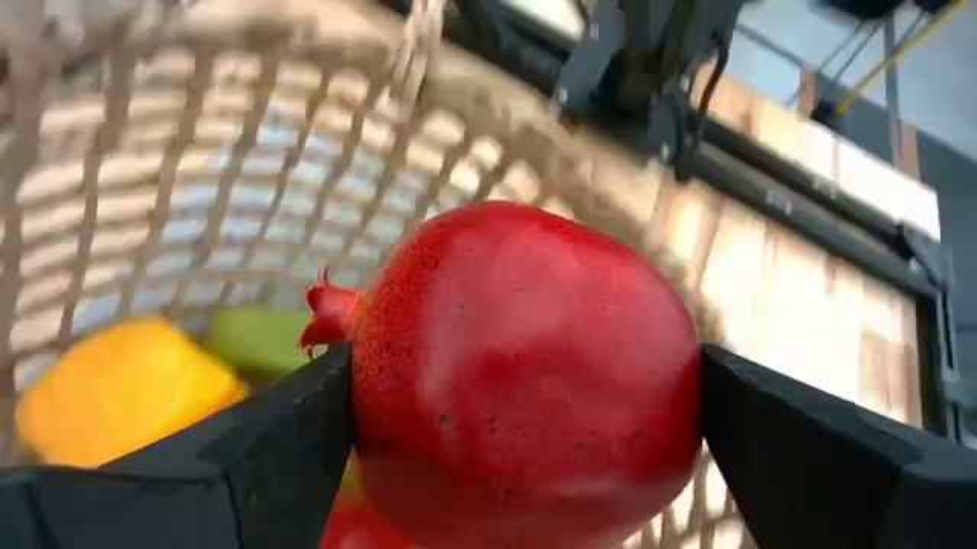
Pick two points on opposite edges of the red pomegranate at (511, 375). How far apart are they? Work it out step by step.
Actual size ~ 6.7 cm
Endpoints: (351, 375), (698, 375)
Size in pixels = 698 - 351 = 347 px
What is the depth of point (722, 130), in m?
0.506
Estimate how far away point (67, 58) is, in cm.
13.3
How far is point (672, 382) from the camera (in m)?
0.091
